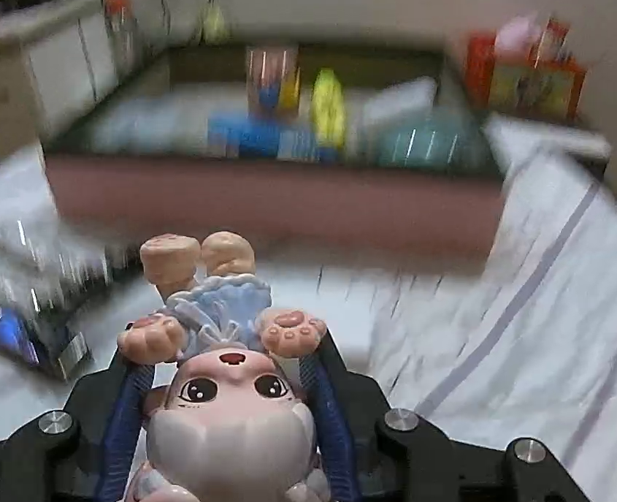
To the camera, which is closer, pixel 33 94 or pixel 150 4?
pixel 33 94

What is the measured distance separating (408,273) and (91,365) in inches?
6.53

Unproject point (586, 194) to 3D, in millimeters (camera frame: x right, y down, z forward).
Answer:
(213, -37, 291)

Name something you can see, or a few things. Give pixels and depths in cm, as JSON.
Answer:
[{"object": "upside-down doll figurine", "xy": [226, 397], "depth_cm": 8.6}]

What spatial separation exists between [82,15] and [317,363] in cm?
129.5

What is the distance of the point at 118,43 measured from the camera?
3.882 ft

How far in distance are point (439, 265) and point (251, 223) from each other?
10.9 centimetres

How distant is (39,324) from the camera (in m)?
0.181

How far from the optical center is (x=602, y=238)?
254 millimetres

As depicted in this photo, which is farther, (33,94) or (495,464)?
(33,94)

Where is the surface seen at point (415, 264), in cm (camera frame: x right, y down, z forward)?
(5.9, 0.8, 24.2)

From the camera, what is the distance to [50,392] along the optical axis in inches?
6.83

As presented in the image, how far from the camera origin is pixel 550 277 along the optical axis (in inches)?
9.08

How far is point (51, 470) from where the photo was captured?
5.9 cm

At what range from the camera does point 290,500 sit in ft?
0.259

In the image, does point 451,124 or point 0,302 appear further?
point 451,124

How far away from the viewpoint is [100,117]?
0.983 ft

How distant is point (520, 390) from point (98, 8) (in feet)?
4.510
